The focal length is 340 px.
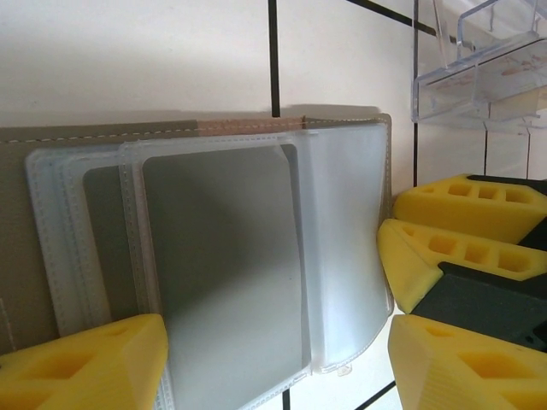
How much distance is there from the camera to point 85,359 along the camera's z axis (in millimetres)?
71

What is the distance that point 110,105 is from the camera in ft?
0.299

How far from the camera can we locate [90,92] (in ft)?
0.289

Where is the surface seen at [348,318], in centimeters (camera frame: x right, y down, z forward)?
(3.2, 4.7, 14.2)

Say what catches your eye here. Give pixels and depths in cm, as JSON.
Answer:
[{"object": "flat grey card", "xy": [223, 273], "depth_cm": 10.5}]

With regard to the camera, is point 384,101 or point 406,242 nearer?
point 406,242

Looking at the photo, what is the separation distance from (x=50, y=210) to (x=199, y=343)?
0.055m

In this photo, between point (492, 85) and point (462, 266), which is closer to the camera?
point (462, 266)

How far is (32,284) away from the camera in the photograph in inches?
3.17

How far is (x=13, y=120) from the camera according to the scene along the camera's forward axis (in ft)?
0.258

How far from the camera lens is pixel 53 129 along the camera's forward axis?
0.083 meters

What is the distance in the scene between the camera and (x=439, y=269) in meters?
0.126

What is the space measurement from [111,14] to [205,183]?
5.1cm

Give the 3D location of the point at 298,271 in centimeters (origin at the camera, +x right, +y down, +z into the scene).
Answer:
(1.0, 2.4, 12.5)

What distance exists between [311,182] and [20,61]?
0.293ft

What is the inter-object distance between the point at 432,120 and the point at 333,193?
0.106 m

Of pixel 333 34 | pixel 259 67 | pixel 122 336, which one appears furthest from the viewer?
pixel 333 34

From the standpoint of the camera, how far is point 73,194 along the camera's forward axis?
83mm
